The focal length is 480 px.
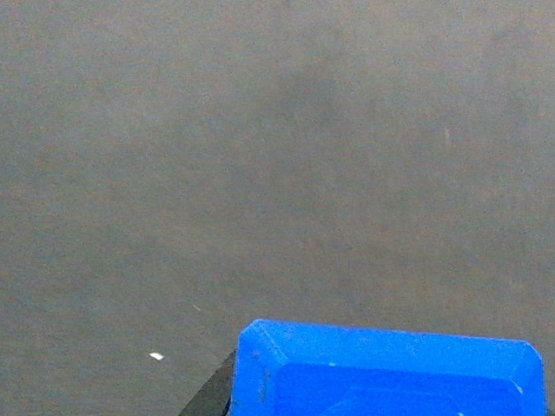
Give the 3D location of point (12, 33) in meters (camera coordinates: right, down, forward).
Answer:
(-0.262, -0.173, 0.514)

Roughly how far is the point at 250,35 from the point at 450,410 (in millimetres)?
500

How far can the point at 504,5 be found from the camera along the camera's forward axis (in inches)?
22.57

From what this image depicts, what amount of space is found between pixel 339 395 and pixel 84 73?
46.8 centimetres

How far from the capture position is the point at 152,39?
509mm

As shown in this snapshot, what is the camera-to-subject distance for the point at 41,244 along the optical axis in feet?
1.08

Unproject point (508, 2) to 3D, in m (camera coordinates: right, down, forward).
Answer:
(0.284, -0.253, 0.579)

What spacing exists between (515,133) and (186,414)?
16.15 inches

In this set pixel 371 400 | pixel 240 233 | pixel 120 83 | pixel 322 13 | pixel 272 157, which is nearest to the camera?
pixel 371 400

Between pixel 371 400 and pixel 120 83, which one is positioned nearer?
pixel 371 400

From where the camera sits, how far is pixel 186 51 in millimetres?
493

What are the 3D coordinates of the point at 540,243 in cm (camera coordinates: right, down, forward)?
(18.5, 2.5, 31.9)

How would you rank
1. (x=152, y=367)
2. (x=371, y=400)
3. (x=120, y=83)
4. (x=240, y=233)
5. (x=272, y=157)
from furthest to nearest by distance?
(x=120, y=83) → (x=272, y=157) → (x=240, y=233) → (x=152, y=367) → (x=371, y=400)

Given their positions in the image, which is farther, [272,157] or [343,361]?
[272,157]

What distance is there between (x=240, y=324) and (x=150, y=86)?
0.860 ft

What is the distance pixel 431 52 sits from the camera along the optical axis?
496 millimetres

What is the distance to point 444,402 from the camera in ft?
0.20

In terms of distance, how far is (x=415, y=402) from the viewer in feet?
0.20

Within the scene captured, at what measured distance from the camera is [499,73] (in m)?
0.47

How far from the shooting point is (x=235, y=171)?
1.225 feet

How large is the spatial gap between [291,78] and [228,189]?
6.14 inches

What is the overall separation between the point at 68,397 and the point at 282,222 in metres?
0.17

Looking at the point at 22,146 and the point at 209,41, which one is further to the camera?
the point at 209,41
